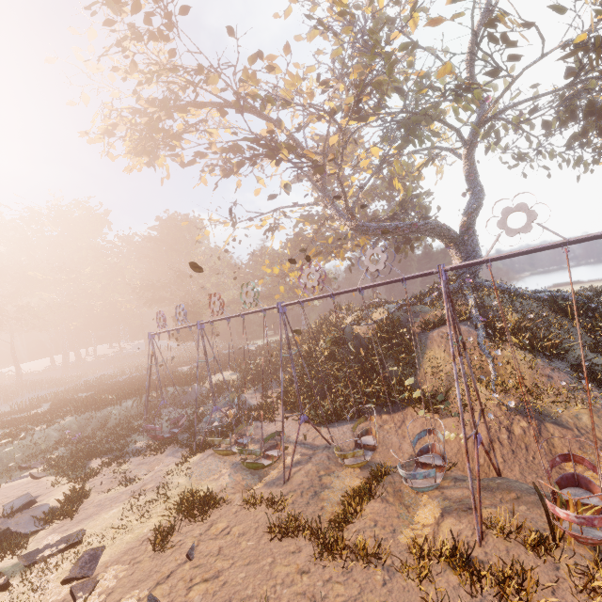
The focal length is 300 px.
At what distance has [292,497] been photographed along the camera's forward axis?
9.69 meters

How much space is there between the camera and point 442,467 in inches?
367

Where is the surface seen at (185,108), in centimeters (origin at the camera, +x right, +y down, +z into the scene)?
(-750, -1252, 1959)

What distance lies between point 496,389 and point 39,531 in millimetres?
17310

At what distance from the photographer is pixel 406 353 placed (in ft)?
53.1

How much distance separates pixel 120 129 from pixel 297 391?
19572 mm

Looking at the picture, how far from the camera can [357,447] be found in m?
11.7

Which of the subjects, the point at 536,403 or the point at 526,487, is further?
the point at 536,403

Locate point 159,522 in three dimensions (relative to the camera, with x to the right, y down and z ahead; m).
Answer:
(-4.35, 6.81, 9.25)

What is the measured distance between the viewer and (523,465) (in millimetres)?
9711

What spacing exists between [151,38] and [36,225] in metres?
60.6

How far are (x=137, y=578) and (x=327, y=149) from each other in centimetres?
2571

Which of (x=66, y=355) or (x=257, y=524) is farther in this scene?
(x=66, y=355)

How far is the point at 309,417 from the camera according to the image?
15.6m

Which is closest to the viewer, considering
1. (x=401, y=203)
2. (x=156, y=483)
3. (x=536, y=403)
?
(x=536, y=403)

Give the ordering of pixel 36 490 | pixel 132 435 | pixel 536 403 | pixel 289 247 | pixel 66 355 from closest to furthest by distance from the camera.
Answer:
pixel 536 403
pixel 36 490
pixel 132 435
pixel 289 247
pixel 66 355

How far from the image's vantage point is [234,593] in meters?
6.57

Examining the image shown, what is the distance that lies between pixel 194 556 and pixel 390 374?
1152 centimetres

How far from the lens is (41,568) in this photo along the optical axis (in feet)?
27.7

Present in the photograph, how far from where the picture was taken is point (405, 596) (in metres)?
5.78

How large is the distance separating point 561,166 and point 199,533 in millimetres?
36094

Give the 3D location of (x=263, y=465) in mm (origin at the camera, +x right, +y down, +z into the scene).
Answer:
(-1417, 6258, 11477)

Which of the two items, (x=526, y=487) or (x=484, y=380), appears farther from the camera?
(x=484, y=380)
